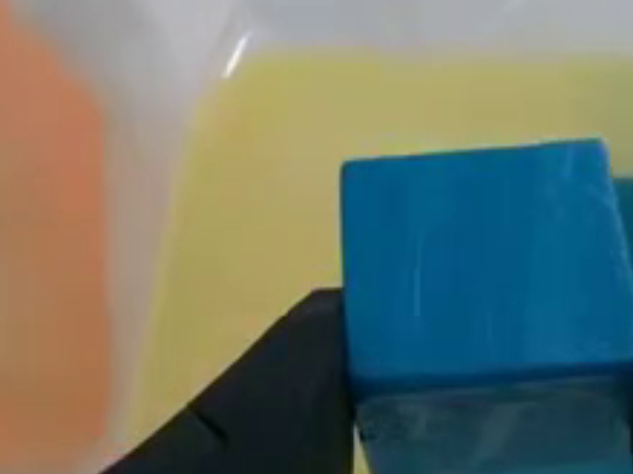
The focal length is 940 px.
The dark blue block at pixel (484, 282) has a depth from the camera of 0.096 metres.
The distance between the lens and the spot at pixel (496, 423) is 0.100 metres.
Measured from the camera, the spot at pixel (352, 101) is 0.184 metres away.
The distance from the camera to the spot at pixel (50, 288) is 0.242 metres.
The spot at pixel (185, 280) appears at a camera distance of 0.187 metres.
In camera coordinates, the spot at pixel (84, 415) has a depth of 0.249 metres.
